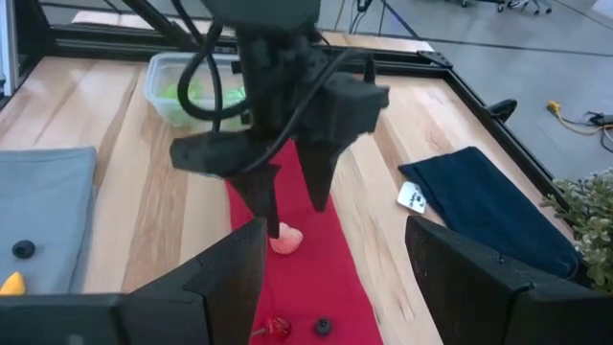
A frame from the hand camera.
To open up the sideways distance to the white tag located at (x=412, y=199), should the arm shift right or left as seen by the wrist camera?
left
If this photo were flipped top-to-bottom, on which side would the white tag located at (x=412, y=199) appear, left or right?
right
